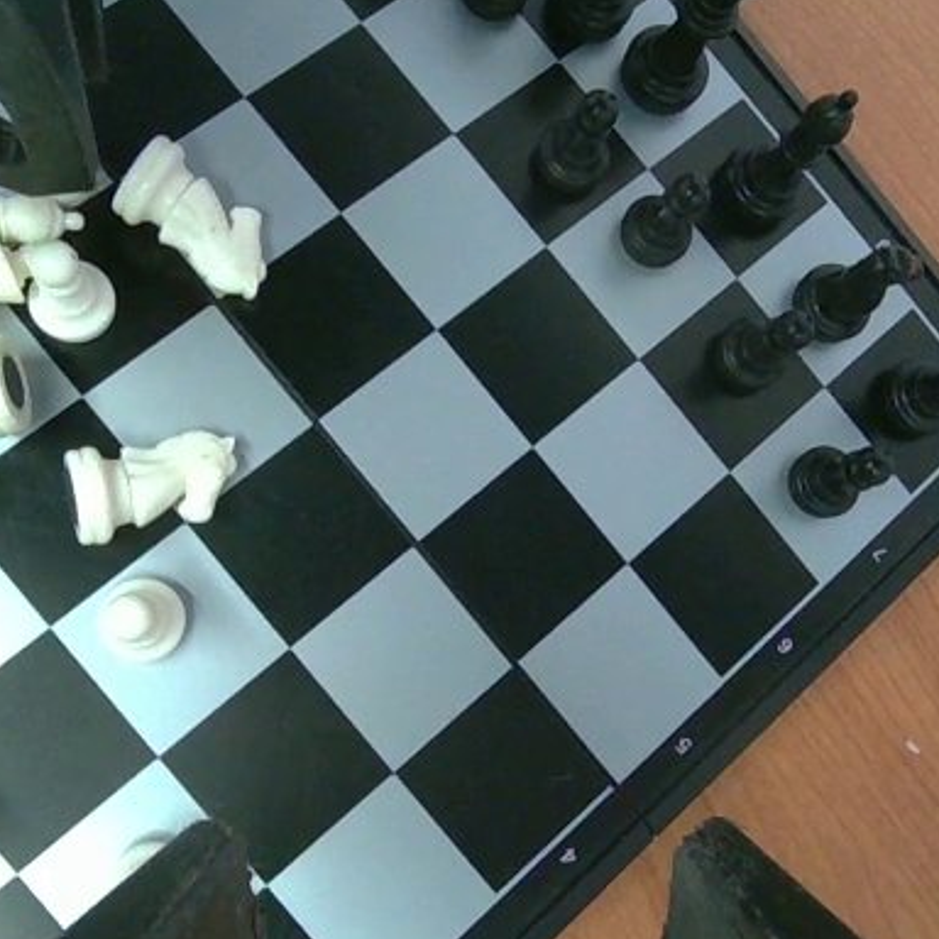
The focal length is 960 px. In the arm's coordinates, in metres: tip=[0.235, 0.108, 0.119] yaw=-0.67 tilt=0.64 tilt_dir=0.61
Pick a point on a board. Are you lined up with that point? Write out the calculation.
Board: pixel (507, 583)
Going straight down, the gripper lands at: (365, 778)
Offset right in the picture ≈ 0.029 m
Offset up in the picture ≈ 0.039 m
Picture right, in the arm's axes = (cos(yaw), sin(yaw)) = (cos(-0.67), sin(-0.67)) = (0.784, -0.621)
Picture up, in the arm's axes = (-sin(yaw), cos(yaw)) = (0.621, 0.784)
Move = offset right × picture right + offset up × picture up = 0.029 × (0.784, -0.621) + 0.039 × (0.621, 0.784) = (0.047, 0.013) m
Goal = tip + move = (0.235, 0.108) + (0.047, 0.013) = (0.282, 0.121) m
Length of the move = √(0.047² + 0.013²) = 0.049 m
Lined up (within 0.02 m)? 0.049 ≥ 0.02, so no
